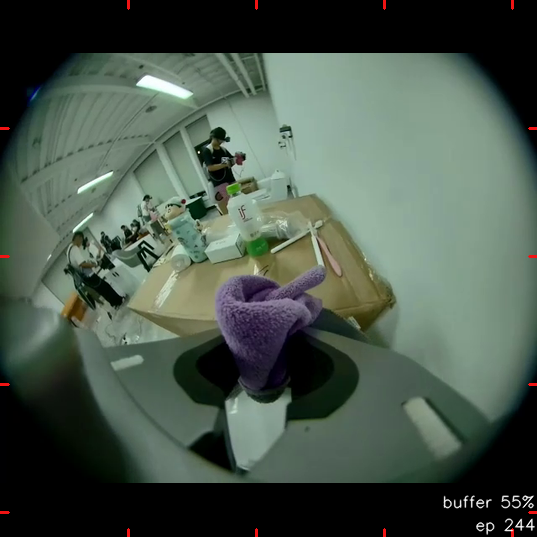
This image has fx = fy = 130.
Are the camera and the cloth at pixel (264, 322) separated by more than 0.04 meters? Yes.
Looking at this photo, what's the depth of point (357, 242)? Point (357, 242) sits 0.269 meters from the camera.
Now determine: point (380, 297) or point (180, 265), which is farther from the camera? Of point (380, 297) and point (180, 265), the one farther from the camera is point (180, 265).
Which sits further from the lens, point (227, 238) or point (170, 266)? Given point (170, 266) and point (227, 238), the farther one from the lens is point (170, 266).
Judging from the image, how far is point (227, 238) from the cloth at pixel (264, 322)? A string stretched from point (227, 238) to the cloth at pixel (264, 322) would measure 0.363 meters.
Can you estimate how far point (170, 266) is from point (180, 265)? The estimated distance from point (170, 266) to point (180, 265) is 0.105 meters.
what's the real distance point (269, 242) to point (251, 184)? distance from point (269, 242) to point (251, 184) is roughly 2.567 meters
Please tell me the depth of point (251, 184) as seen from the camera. Looking through the camera, point (251, 184) is about 2.370 meters away.
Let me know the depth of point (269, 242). Judging by eye, point (269, 242) is 0.375 meters from the camera.
